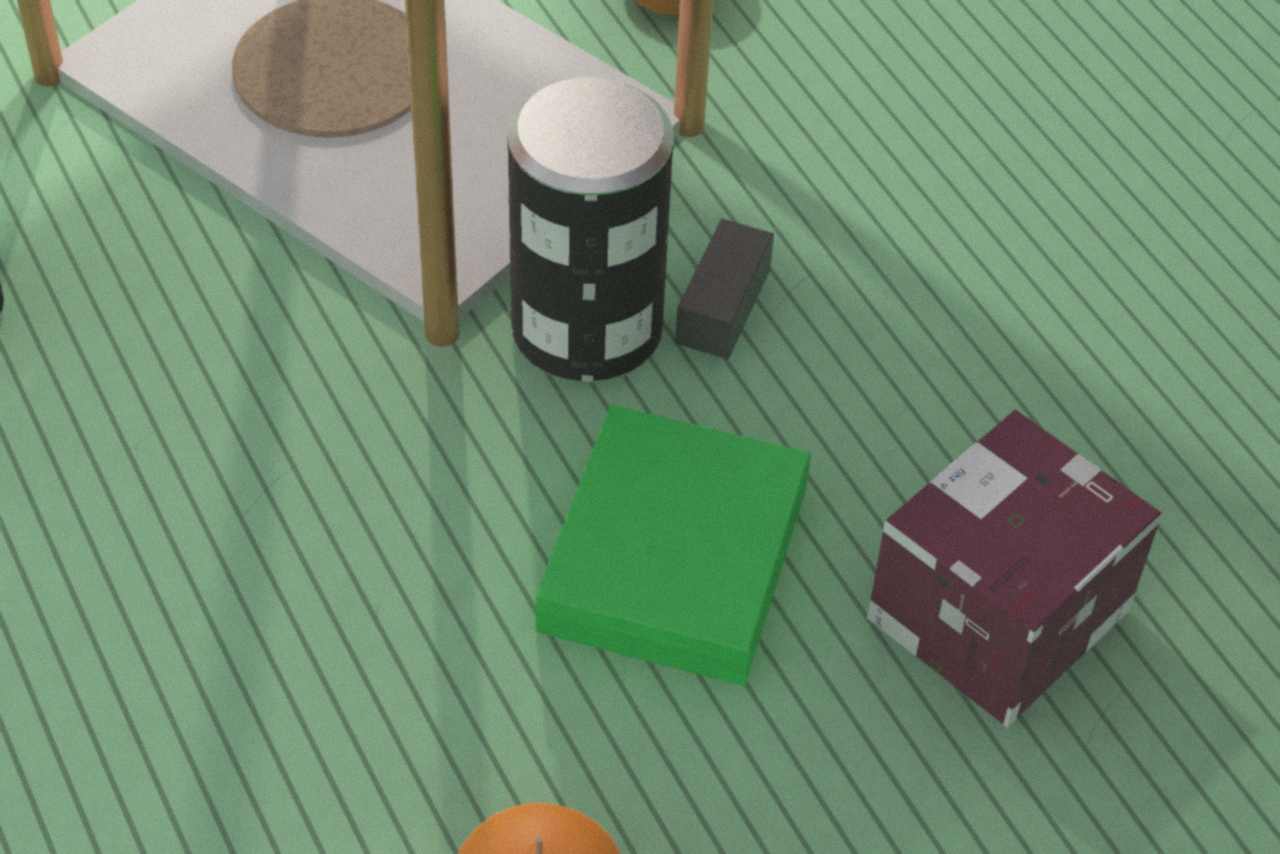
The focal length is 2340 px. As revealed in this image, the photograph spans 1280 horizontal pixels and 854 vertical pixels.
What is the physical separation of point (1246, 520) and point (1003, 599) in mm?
163

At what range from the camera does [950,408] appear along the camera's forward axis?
1.001 meters

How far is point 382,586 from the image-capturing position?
934 millimetres

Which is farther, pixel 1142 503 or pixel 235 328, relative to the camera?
pixel 235 328

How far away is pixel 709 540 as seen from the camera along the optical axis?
92.1cm

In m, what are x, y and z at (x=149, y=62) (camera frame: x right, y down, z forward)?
(-0.232, -0.173, 1.110)

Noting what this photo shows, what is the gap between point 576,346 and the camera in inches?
38.62

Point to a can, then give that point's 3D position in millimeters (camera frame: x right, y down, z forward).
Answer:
(588, 227), at (-20, -79, 925)

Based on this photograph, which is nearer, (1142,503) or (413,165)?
(1142,503)

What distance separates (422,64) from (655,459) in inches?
7.25

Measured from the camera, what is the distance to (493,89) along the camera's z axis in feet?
3.626

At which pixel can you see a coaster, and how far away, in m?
(325, 67), 1.105 m

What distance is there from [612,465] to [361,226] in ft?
0.608

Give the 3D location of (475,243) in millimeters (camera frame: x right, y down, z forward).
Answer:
(-73, -82, 1041)

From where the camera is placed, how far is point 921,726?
900mm

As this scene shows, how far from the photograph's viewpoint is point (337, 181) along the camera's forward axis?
41.86 inches

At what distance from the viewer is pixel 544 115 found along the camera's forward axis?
932 mm

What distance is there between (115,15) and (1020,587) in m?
0.541

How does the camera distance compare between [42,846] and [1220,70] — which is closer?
[42,846]
